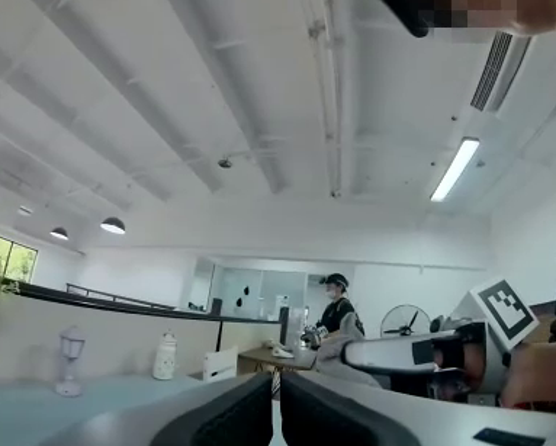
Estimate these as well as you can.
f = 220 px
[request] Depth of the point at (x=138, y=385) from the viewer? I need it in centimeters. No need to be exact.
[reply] Roughly 52 cm from the viewpoint.
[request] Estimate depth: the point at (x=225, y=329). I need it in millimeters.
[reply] The point at (x=225, y=329) sits about 1258 mm away.
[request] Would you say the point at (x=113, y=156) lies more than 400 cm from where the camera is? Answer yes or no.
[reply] No
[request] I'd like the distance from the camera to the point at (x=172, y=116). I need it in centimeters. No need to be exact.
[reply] The depth is 253 cm.
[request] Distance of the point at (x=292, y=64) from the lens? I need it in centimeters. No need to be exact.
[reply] I'd estimate 200 cm.
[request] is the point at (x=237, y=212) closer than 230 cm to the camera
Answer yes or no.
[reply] No
